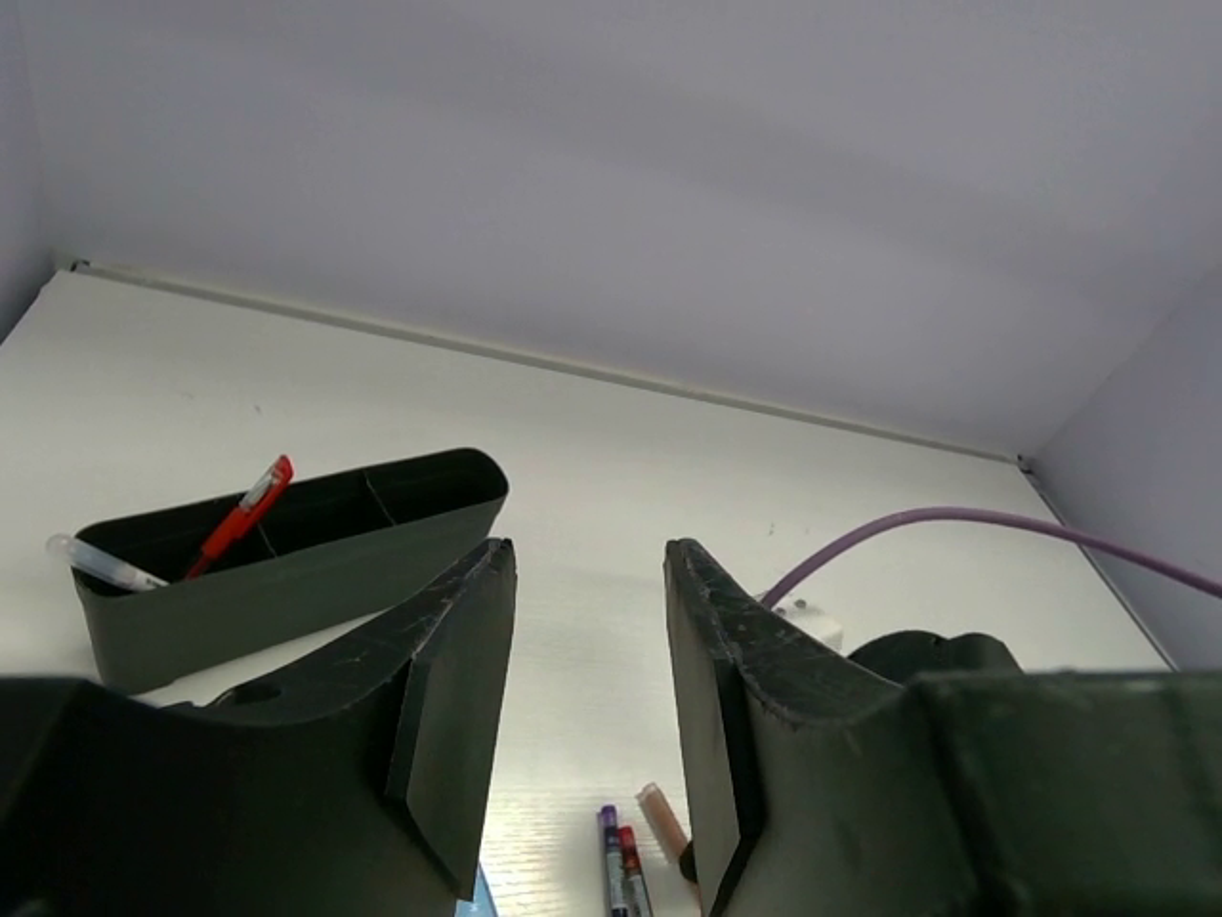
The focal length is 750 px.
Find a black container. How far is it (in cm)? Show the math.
Pixel: (358, 539)
Endpoints: (86, 614), (489, 528)
Size in pixels = √((489 - 86)² + (614 - 528)²) = 412 px
Actual size ≈ 22.1 cm
Distance from the camera = focal length · actual size / size in pixels = 750 · 22.1 / 412 = 40.2 cm
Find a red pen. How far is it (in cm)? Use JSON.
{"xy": [252, 507], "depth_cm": 39.8}
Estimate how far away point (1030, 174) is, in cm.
75.7
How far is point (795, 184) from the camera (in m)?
0.729
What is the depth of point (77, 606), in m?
0.433
